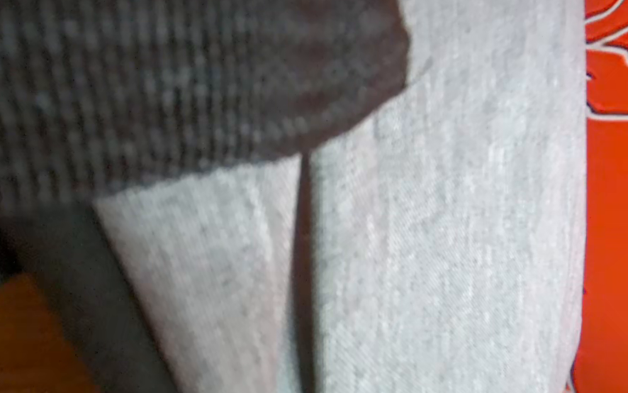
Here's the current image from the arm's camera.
Operator: What's the straight distance from the point at 427,360 over to the point at 472,331?
1) 0.082 m 2) 0.038 m
Robot: 2
Operator: Which is nearer to us in this shot, the point at 406,330 or the point at 588,289?
1) the point at 406,330 2) the point at 588,289
Robot: 1
Operator: Give me the range from the camera to the point at 626,303.
1) 1.230 m 2) 0.290 m 3) 2.534 m 4) 0.597 m
Robot: 4
Operator: which one is more distant the point at 593,205 or the point at 472,331
1) the point at 593,205 2) the point at 472,331
Robot: 1
